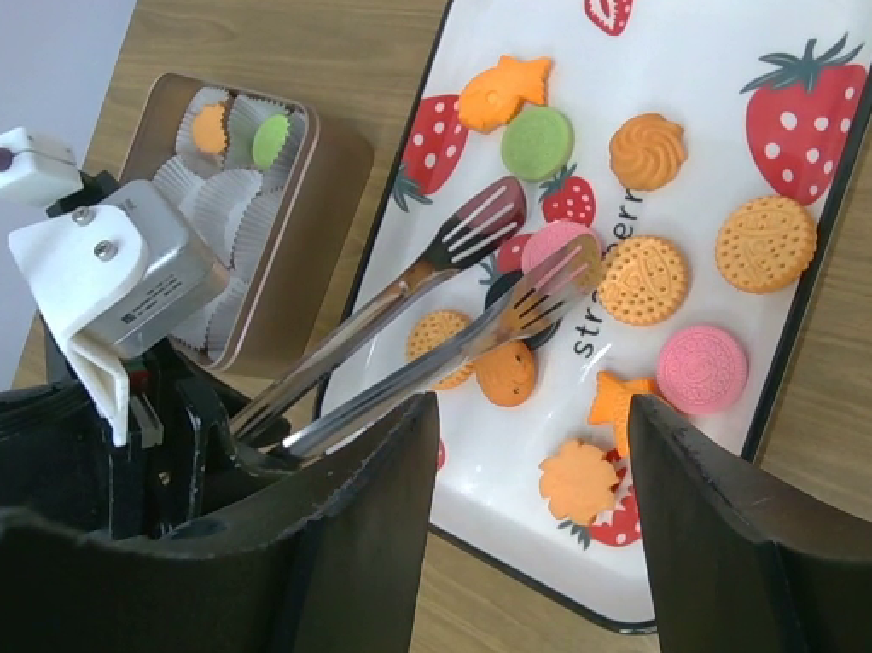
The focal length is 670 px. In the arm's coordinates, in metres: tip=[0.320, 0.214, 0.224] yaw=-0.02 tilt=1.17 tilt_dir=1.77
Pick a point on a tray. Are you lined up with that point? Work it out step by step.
Tray: at (715, 4)
Spot straight below the gripper: (720, 457)
Offset right in the image ≈ 0.018 m
Offset up in the image ≈ 0.237 m
Image right, in the arm's axes = (cos(yaw), sin(yaw)) = (cos(-0.02), sin(-0.02)) = (1.000, -0.020)
Image up, in the arm's axes = (-sin(yaw), cos(yaw)) = (0.020, 1.000)
Move = offset right × image right + offset up × image up = 0.018 × (1.000, -0.020) + 0.237 × (0.020, 1.000) = (0.023, 0.237) m
Goal = tip + move = (0.320, 0.214) + (0.023, 0.237) = (0.343, 0.451) m
Length of the move = √(0.023² + 0.237²) = 0.238 m
Lined up (within 0.02 m)? 0.238 ≥ 0.02, so no
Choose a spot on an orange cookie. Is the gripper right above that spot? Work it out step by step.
Orange cookie: at (765, 251)
Spot straight below the gripper: (720, 457)
Offset right in the image ≈ 0.032 m
Offset up in the image ≈ 0.093 m
Image right, in the arm's axes = (cos(yaw), sin(yaw)) = (cos(-0.02), sin(-0.02)) = (1.000, -0.020)
Image up, in the arm's axes = (-sin(yaw), cos(yaw)) = (0.020, 1.000)
Move = offset right × image right + offset up × image up = 0.032 × (1.000, -0.020) + 0.093 × (0.020, 1.000) = (0.034, 0.092) m
Goal = tip + move = (0.320, 0.214) + (0.034, 0.092) = (0.354, 0.306) m
Length of the move = √(0.034² + 0.092²) = 0.098 m
Lined up (within 0.02 m)? 0.098 ≥ 0.02, so no
